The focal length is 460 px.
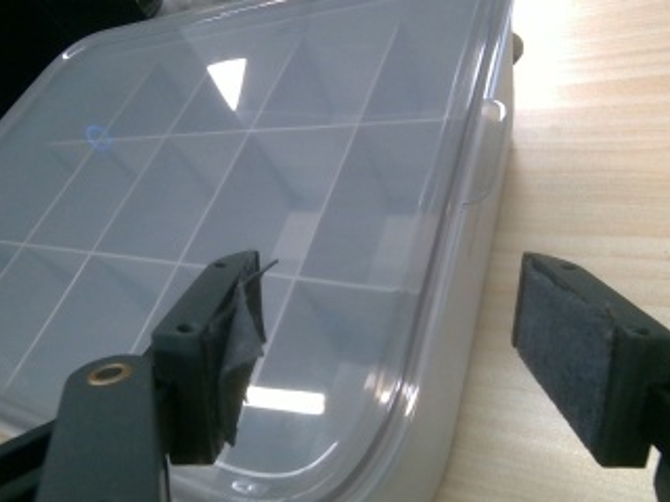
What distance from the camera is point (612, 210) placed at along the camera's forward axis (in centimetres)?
20.4

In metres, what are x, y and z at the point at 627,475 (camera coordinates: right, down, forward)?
(0.101, 0.078, 0.153)

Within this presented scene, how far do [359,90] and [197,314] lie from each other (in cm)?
17.2

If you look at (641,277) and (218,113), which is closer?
(641,277)

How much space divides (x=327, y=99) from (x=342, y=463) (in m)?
0.17

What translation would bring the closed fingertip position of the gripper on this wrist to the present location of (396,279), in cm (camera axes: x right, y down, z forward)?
(0.6, 0.2, 1.7)

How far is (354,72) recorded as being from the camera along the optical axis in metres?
0.23

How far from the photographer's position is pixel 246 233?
0.20 metres

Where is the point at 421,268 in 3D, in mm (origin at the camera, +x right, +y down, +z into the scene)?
(25, 5, 128)

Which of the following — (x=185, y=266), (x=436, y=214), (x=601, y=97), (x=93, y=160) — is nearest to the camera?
(x=436, y=214)

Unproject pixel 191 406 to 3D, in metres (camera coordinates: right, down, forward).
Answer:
(-0.023, 0.025, 0.073)

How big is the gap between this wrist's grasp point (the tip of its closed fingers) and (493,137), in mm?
70

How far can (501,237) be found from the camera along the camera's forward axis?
8.58 inches

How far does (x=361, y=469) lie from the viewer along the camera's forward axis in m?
0.11

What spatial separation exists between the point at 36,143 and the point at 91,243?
0.390 feet

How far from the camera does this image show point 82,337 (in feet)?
0.66

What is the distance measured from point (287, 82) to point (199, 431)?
20.7 centimetres

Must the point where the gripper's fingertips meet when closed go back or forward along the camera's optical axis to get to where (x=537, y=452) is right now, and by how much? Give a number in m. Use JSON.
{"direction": "forward", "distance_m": 0.055}

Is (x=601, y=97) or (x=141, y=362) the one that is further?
(x=601, y=97)

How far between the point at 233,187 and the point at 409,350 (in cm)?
13.2

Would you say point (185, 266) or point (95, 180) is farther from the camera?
point (95, 180)

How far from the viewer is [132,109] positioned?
28.3 cm

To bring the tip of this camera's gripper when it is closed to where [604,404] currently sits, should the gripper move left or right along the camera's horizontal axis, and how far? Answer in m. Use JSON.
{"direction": "right", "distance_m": 0.032}

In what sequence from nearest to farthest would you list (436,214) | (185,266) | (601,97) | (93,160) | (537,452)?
(436,214) → (537,452) → (185,266) → (601,97) → (93,160)

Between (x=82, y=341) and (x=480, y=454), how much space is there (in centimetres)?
17.2

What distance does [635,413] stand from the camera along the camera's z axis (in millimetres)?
71

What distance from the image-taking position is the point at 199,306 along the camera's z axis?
7.8 centimetres
